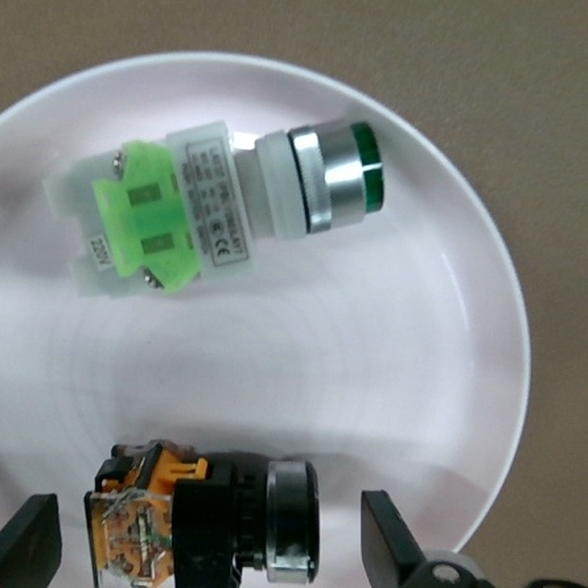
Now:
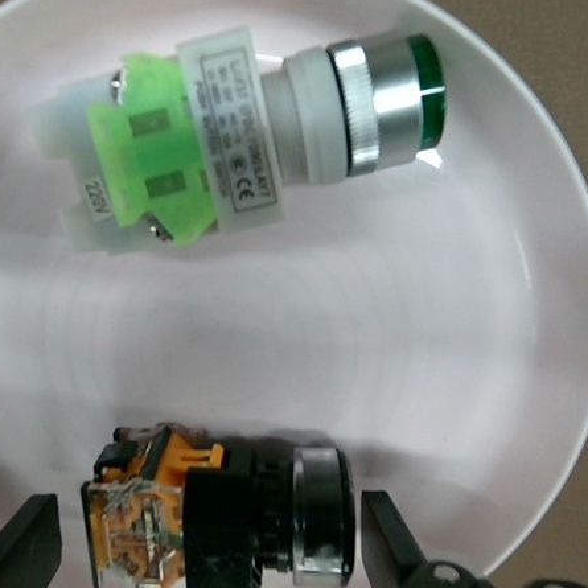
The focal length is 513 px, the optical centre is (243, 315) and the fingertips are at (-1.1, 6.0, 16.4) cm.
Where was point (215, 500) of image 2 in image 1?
[200, 507]
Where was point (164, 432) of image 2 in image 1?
[156, 449]
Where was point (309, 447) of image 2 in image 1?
[282, 460]
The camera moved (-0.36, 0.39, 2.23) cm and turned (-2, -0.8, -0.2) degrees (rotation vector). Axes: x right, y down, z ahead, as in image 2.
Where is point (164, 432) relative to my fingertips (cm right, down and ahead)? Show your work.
Match in image 1: (156, 449)
Lens distortion: small
Corrected for the turn = (156, 449) rotated by (2, 0.8, 0.2) degrees = (164, 429)
Parallax in y = 429 - 432 = -3 px, too small to triangulate
Depth by eye ≈ 14.4 cm
Right of the camera = (x - centre x) × depth / focal length = (164 - 243) × 14.4 / 513 = -2.2 cm
Down from the camera = (y - centre y) × depth / focal length = (432 - 315) × 14.4 / 513 = 3.3 cm
From the fingertips = (right, down, depth) - fingertips = (-2.2, 3.3, 14.4) - (-1.1, 6.0, 16.4) = (-1.1, -2.7, -2.0) cm
Between the fingers? no
